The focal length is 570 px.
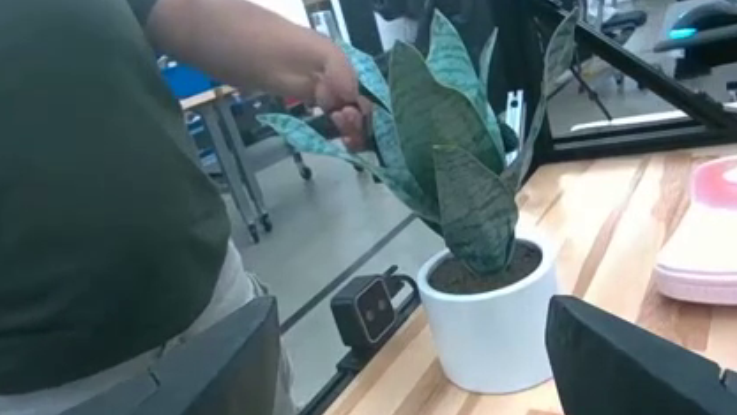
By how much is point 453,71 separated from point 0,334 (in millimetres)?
398

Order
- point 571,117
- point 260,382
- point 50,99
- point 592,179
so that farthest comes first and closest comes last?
point 571,117
point 592,179
point 50,99
point 260,382

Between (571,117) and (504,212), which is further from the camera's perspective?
(571,117)

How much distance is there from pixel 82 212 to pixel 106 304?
0.080 meters

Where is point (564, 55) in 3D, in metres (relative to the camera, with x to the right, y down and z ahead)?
(0.109, -0.084, 0.321)

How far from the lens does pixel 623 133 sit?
0.772 metres

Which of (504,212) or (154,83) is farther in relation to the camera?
(154,83)

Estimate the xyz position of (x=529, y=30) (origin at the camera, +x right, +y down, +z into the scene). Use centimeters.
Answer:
(20.5, -22.6, 74.0)

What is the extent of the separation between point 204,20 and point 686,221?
1.623ft

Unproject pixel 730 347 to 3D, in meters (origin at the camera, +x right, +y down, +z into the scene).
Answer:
(0.228, 0.088, 0.359)

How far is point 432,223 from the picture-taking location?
1.215 feet

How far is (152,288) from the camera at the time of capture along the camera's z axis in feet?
1.651

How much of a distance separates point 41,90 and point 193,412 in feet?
1.456

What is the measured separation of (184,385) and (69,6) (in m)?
0.469

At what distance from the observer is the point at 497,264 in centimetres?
38.5

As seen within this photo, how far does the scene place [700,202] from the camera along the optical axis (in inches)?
21.87

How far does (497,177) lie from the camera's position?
0.335 meters

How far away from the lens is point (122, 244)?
0.476 metres

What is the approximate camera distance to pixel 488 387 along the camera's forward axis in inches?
15.02

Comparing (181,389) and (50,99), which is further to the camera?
(50,99)

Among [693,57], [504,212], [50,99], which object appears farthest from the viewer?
[693,57]

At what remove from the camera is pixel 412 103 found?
29.6 centimetres

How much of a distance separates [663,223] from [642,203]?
5.9cm
